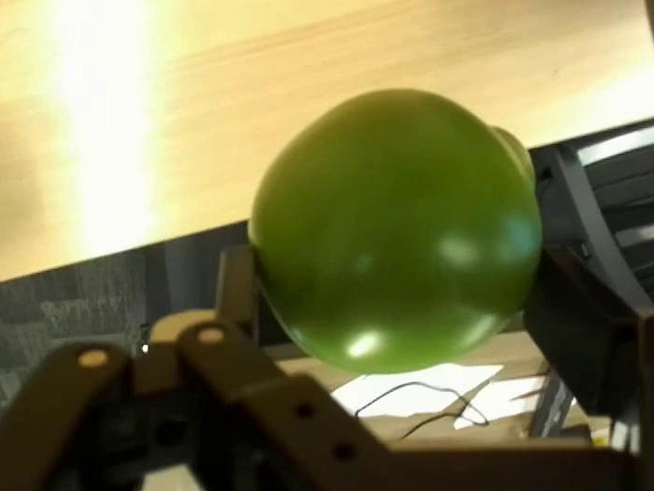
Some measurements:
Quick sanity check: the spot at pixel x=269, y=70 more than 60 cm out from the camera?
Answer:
no
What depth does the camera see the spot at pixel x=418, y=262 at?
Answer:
13.5 cm
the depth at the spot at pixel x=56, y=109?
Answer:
27.7 cm
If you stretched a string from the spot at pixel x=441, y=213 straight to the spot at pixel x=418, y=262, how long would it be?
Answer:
1.0 cm
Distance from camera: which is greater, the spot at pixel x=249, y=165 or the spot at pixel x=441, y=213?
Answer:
the spot at pixel x=249, y=165
